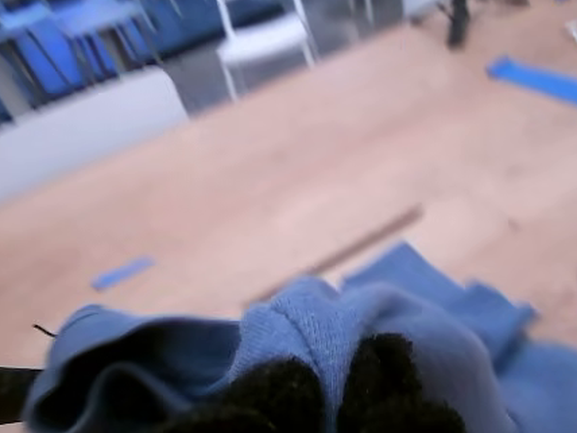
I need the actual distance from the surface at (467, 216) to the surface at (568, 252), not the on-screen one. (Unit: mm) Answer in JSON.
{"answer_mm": 92}

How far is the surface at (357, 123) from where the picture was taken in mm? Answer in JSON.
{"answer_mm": 661}

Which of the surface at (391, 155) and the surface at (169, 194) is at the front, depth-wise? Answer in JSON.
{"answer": "surface at (391, 155)"}

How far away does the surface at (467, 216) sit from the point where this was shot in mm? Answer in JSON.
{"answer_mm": 436}

